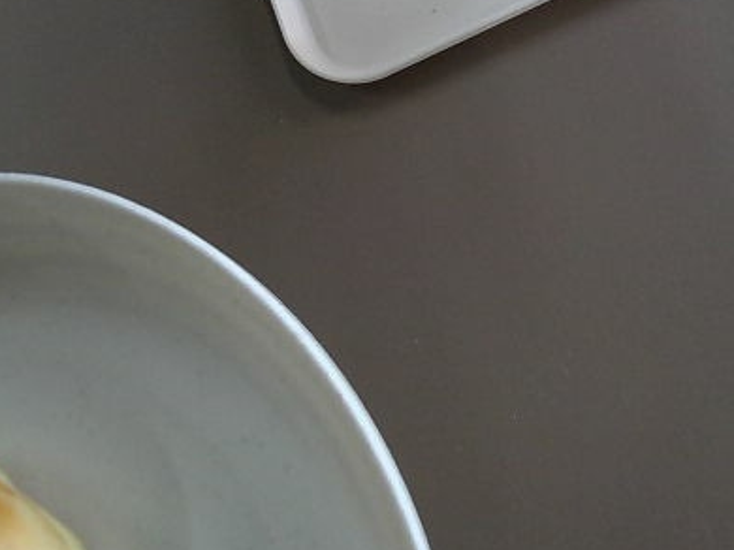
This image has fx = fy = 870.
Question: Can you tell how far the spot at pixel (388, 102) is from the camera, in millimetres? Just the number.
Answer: 366

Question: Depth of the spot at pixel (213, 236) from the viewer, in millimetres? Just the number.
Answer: 387

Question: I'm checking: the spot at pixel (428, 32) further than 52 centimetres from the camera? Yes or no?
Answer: no

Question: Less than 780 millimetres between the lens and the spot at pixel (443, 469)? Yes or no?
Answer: yes

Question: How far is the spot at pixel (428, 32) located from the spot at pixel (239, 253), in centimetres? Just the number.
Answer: 12.5

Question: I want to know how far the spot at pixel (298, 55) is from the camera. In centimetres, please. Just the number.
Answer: 37.0

